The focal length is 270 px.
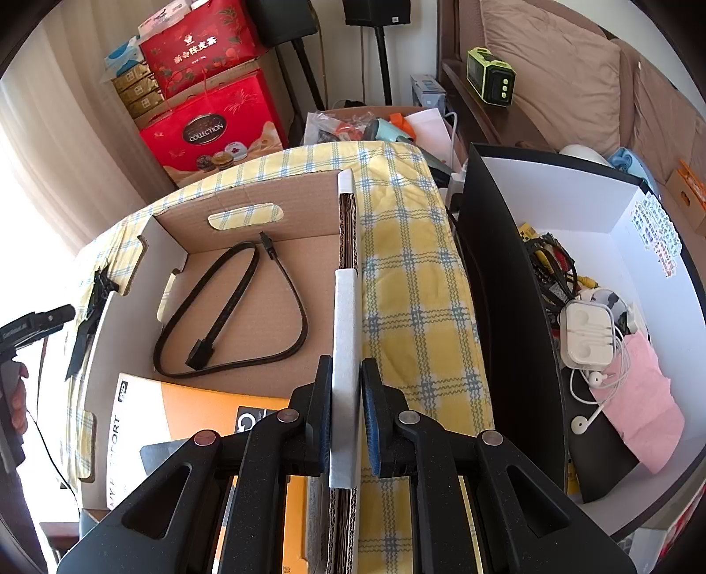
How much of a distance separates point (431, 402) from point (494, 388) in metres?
0.073

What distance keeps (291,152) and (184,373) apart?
0.260 metres

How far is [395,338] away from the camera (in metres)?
0.166

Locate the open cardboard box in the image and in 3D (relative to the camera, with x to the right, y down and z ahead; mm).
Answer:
[346, 308], at (0, 6, 115)

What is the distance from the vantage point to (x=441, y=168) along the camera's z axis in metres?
0.486

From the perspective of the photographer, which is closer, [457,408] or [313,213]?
[457,408]

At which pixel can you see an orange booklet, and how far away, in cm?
(194, 411), 11.1 cm

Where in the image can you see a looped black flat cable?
[226,313]

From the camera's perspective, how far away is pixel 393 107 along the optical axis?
0.583m

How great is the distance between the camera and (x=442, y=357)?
0.509ft

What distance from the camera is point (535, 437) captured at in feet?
0.363

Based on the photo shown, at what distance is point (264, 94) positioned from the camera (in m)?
0.449

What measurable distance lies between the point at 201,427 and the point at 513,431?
0.606ft

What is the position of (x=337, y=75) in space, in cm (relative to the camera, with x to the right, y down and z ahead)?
(-3.0, -74.4, 70.8)

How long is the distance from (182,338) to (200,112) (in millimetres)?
540

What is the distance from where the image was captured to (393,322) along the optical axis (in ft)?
0.564

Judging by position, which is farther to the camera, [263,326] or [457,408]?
[263,326]

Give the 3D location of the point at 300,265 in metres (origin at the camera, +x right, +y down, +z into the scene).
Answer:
(-0.034, -0.021, 0.203)

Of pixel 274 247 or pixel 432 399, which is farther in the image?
pixel 274 247

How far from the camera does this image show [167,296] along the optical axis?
0.211 meters
